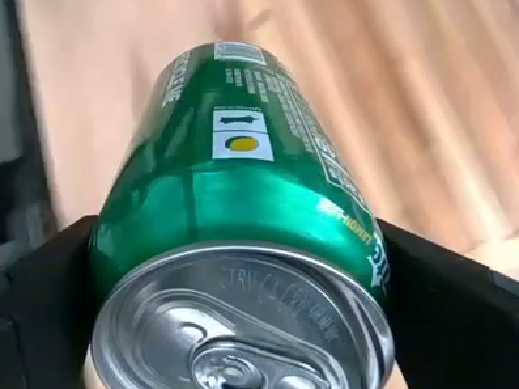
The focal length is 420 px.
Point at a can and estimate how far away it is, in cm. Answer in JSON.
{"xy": [238, 246], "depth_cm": 7.2}
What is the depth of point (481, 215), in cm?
24.6
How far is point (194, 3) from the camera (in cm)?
49.3
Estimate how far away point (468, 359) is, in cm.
6.7
